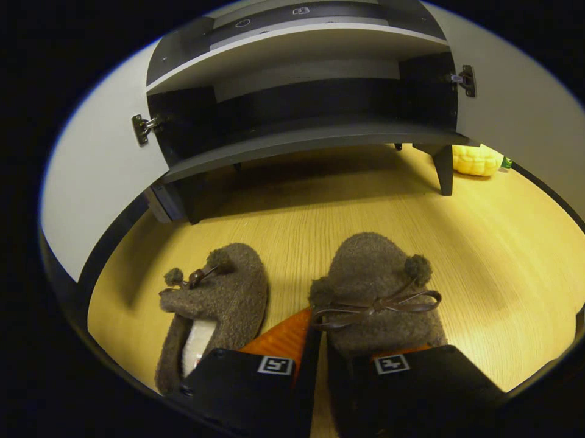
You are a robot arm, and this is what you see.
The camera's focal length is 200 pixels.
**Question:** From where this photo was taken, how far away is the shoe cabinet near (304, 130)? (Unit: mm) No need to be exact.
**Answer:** 279

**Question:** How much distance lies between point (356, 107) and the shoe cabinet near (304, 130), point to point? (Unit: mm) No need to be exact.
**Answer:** 257

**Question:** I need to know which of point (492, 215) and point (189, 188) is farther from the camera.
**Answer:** point (189, 188)

